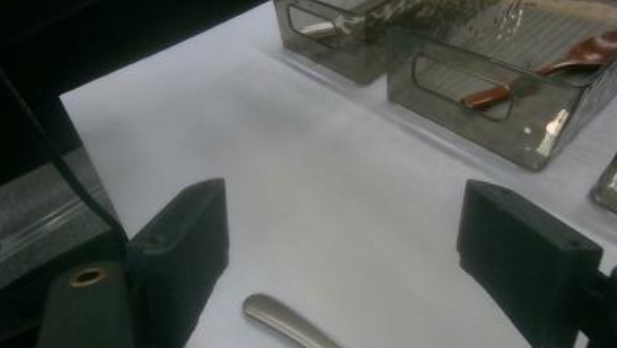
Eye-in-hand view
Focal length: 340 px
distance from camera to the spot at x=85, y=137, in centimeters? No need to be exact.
37 centimeters
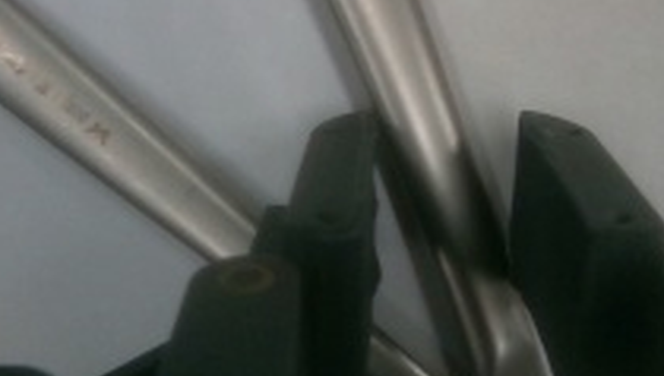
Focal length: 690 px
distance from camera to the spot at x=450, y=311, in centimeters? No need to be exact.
9 centimeters
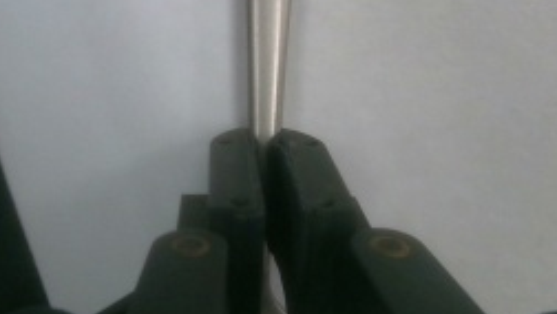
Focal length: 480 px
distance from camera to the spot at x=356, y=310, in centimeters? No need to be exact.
7 centimeters
